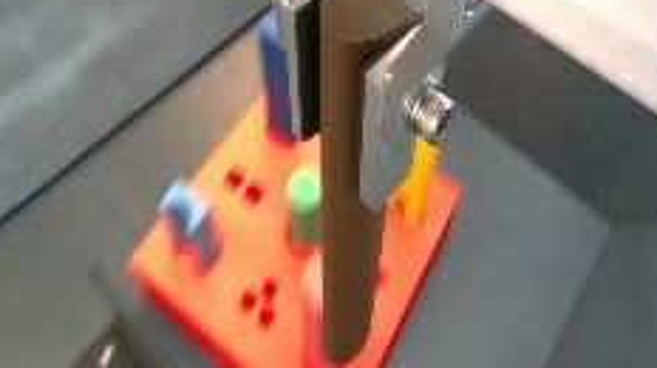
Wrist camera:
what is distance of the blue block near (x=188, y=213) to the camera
roughly 14.6 in
